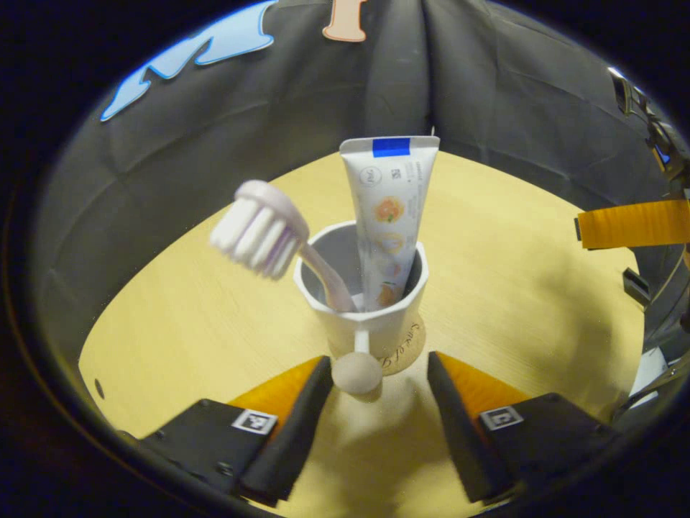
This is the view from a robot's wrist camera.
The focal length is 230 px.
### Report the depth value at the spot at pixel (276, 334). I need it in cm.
26.3 centimeters

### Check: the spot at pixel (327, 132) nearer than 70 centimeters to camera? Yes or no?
yes

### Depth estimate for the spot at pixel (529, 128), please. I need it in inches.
19.9 inches

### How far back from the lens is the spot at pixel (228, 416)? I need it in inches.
2.0 inches

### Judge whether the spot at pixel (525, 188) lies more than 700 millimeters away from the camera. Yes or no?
no

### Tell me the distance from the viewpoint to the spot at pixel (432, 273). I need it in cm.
31.1 centimeters

